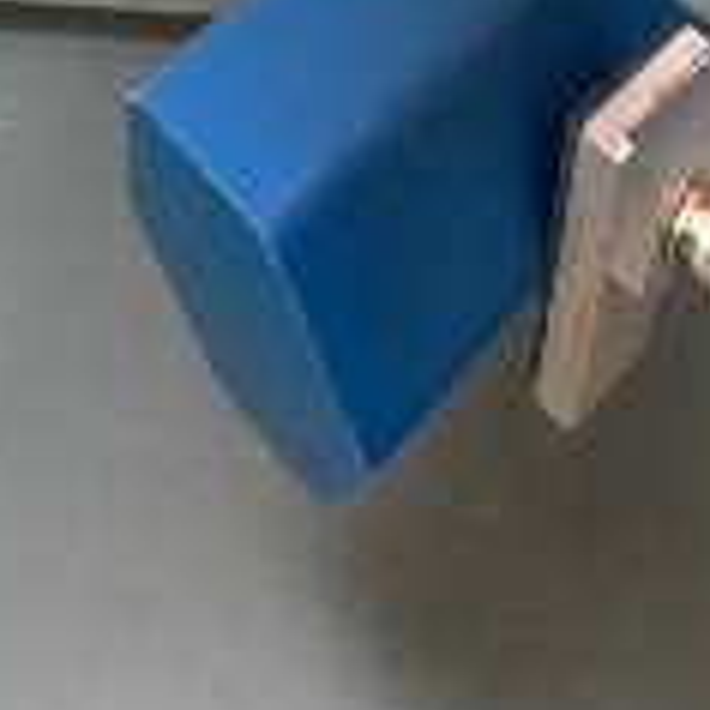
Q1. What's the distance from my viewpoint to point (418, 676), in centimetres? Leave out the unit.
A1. 17.8

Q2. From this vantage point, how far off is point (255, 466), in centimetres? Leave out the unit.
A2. 20.3

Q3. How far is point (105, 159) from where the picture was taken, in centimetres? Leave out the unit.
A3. 25.1

